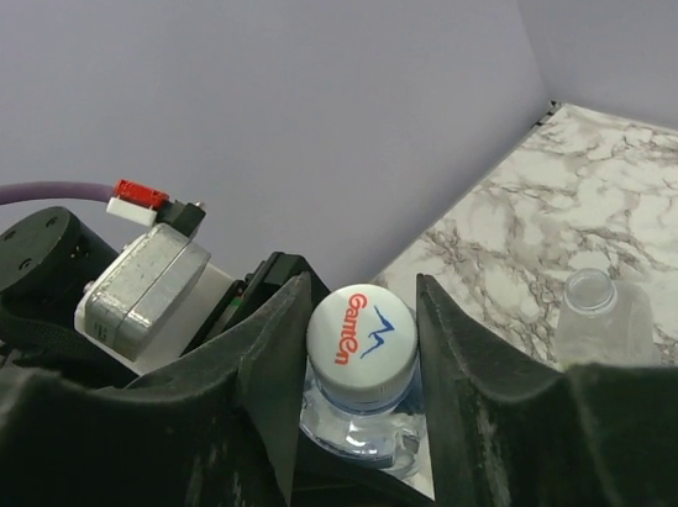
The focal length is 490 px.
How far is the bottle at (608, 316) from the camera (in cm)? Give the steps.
Actual span ≈ 7.9 cm
Opposite edges: (558, 319), (651, 315)
Span in pixels = √((651 − 558)² + (319 − 315)²) = 93 px
Depth = focal length × actual span ÷ span in pixels = 490 × 7.9 ÷ 93 = 41.6 cm
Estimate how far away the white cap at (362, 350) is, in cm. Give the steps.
Actual span ≈ 3.3 cm
Opposite edges: (362, 284), (362, 403)
Span in pixels = 403 − 284 = 119 px
Depth = focal length × actual span ÷ span in pixels = 490 × 3.3 ÷ 119 = 13.6 cm
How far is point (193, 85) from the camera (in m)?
0.604
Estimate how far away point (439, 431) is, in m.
0.088
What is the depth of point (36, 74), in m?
0.519
